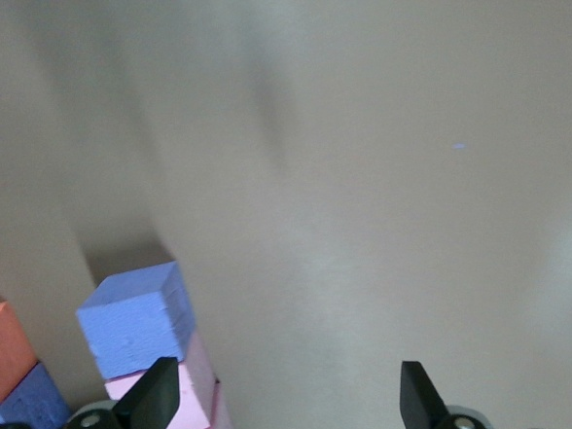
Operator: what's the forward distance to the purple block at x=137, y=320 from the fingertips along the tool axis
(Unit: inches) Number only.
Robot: 3.6
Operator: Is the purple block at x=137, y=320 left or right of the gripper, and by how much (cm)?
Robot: 11.0 left
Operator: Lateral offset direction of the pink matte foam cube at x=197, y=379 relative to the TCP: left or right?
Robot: left
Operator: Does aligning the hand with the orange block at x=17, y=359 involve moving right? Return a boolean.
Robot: false
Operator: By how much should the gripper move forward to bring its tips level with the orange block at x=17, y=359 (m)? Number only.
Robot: 0.131
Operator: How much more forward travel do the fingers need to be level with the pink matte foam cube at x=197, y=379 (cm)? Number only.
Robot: 12.6
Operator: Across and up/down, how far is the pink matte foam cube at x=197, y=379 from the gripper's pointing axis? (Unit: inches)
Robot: 3.2 left; 2.4 down
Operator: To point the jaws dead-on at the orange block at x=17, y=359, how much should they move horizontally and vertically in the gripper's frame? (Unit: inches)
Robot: 8.9 left; 1.8 down
